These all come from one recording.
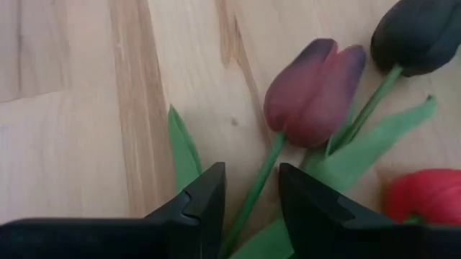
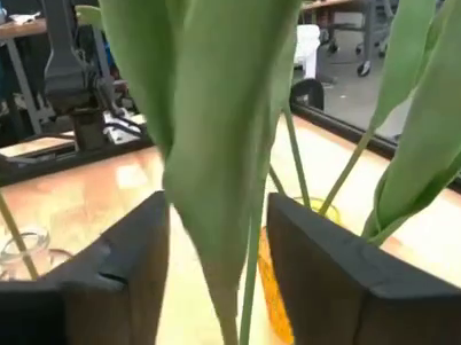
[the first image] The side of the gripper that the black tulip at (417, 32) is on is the right.
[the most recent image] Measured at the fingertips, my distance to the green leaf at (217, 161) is 2cm.
